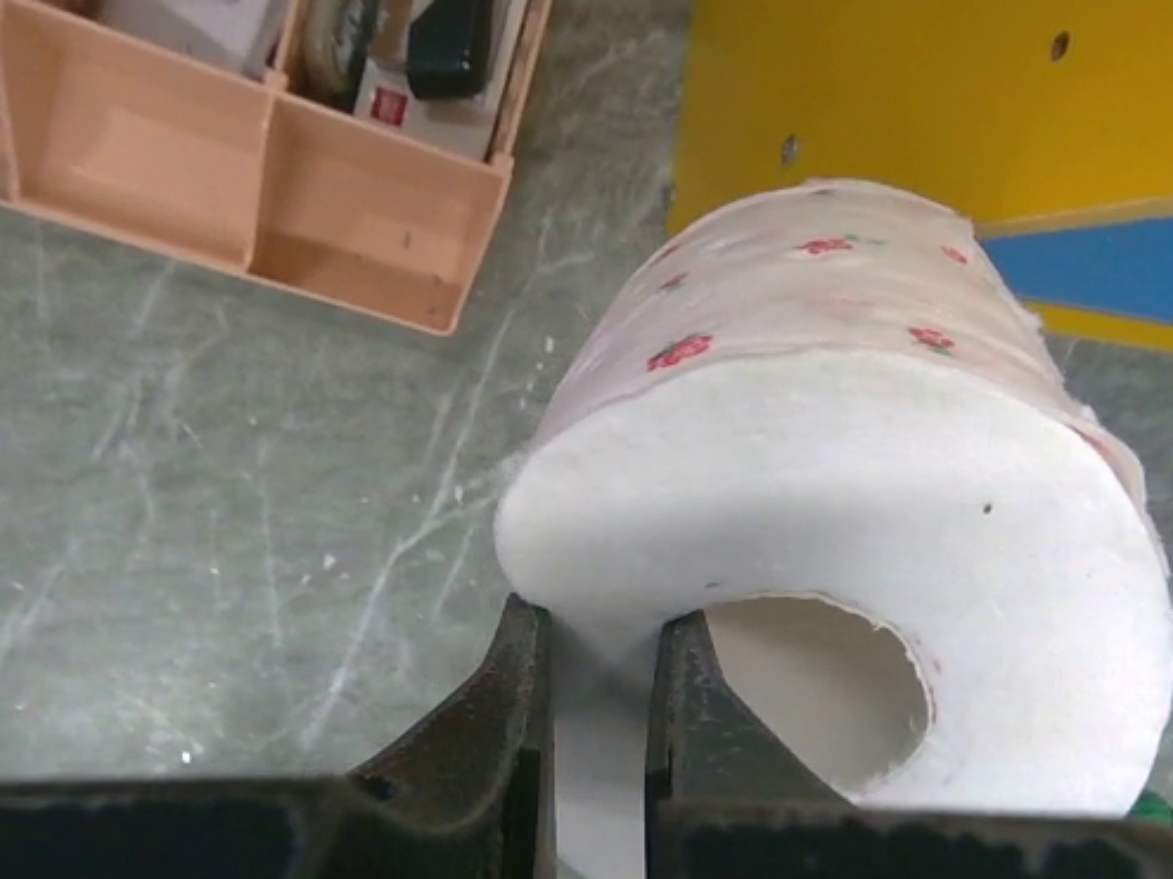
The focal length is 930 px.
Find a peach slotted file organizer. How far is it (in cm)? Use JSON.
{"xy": [53, 117], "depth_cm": 34.4}
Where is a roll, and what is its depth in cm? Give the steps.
Location: (816, 437)
Edges: (514, 585), (1137, 465)
Size in the image = sqrt((1137 - 514)^2 + (585 - 465)^2) = 634 px
Actual size: about 8.3 cm
Depth = focal length * actual size / size in the image = 930 * 8.3 / 634 = 12.2 cm
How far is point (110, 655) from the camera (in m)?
0.41
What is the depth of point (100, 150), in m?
0.35
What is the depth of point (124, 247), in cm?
38.2
